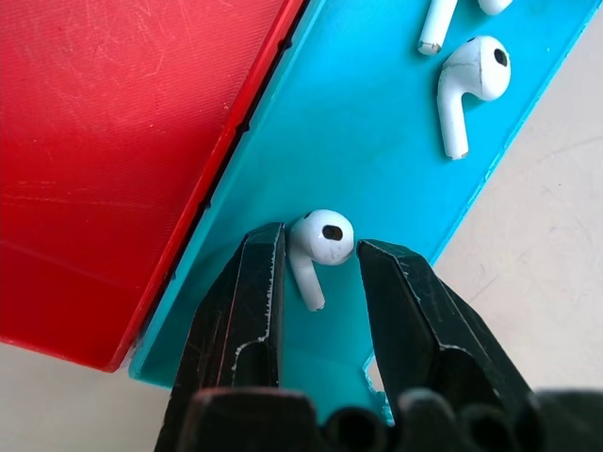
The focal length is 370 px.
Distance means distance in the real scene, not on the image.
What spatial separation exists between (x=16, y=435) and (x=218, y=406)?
0.087 meters

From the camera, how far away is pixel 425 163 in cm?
11.5

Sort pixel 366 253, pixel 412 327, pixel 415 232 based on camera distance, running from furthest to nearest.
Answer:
pixel 415 232
pixel 366 253
pixel 412 327

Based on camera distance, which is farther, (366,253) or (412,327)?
(366,253)

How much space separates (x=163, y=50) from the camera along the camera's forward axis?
92 millimetres

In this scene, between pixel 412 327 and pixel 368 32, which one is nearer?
pixel 412 327

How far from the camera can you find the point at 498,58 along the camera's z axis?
4.04 inches

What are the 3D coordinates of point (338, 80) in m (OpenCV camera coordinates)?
(0.012, -0.040, 0.102)

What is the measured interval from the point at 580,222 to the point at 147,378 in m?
0.157

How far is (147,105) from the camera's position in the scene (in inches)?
3.72

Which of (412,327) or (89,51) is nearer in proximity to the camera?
(412,327)

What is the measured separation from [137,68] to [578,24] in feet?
0.427

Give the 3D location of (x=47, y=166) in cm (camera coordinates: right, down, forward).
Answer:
(-6.3, -1.5, 9.3)

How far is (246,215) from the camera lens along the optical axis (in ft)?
0.339

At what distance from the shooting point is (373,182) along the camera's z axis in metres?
0.112

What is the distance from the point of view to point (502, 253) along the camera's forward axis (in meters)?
0.135

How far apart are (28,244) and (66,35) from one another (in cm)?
5.3

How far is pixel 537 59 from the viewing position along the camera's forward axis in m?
0.114

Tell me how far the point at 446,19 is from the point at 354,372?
10.6 cm

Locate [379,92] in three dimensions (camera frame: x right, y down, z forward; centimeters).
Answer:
(2.4, -3.8, 10.6)

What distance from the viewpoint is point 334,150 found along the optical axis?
10.6 cm

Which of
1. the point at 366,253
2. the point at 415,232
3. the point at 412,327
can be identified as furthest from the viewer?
the point at 415,232

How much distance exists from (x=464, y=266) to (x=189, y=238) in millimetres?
98
